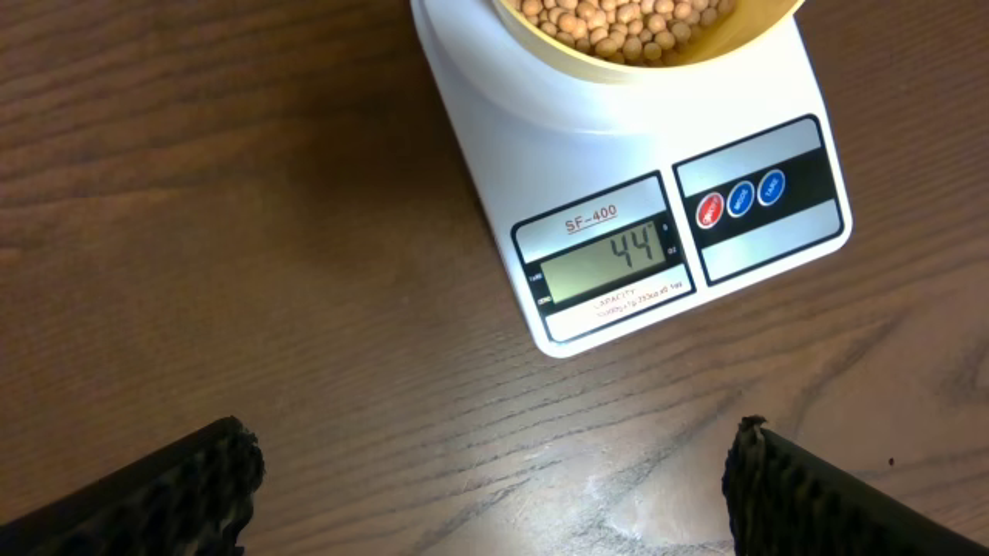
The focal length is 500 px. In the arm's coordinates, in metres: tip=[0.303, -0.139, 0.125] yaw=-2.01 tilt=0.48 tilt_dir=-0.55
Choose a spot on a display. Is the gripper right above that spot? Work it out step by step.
Display: pixel (609, 254)
Going straight down, the gripper lands at: (478, 358)
Gap right in the image: about 0.054 m
Gap up in the image: about 0.047 m
Image right, in the arm's axes = (cos(yaw), sin(yaw)) = (cos(-2.01), sin(-2.01)) = (-0.425, -0.905)
Image up, in the arm's axes = (-sin(yaw), cos(yaw)) = (0.905, -0.425)
Move = gap right * image right + gap up * image up = 0.054 * (-0.425, -0.905) + 0.047 * (0.905, -0.425) = (0.020, -0.069) m
Goal = tip + move = (0.303, -0.139) + (0.020, -0.069) = (0.323, -0.208) m
Length of the move = sqrt(0.020^2 + (-0.069)^2) = 0.072 m
Lined up (within 0.02 m)? 0.072 >= 0.02, so no
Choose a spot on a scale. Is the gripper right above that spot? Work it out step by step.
Scale: pixel (462, 107)
Going straight down, the gripper lands at: (478, 358)
Gap right in the image: about -0.009 m
Gap up in the image: about 0.105 m
Image right, in the arm's axes = (cos(yaw), sin(yaw)) = (cos(-2.01), sin(-2.01)) = (-0.425, -0.905)
Image up, in the arm's axes = (-sin(yaw), cos(yaw)) = (0.905, -0.425)
Move = gap right * image right + gap up * image up = -0.009 * (-0.425, -0.905) + 0.105 * (0.905, -0.425) = (0.099, -0.036) m
Goal = tip + move = (0.303, -0.139) + (0.099, -0.036) = (0.402, -0.175) m
Length of the move = sqrt(0.099^2 + (-0.036)^2) = 0.105 m
Lined up (within 0.02 m)? 0.105 >= 0.02, so no
